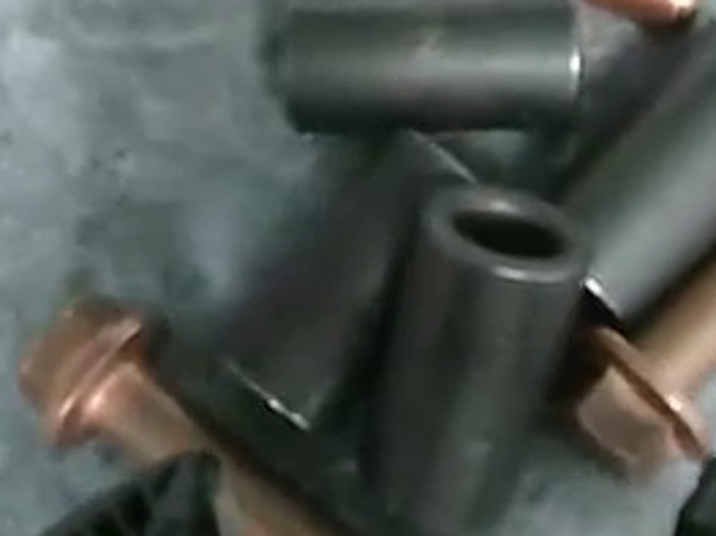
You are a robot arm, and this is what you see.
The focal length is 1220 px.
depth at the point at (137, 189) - 15 centimetres
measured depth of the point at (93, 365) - 14 centimetres
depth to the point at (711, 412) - 14 centimetres
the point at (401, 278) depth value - 13 centimetres
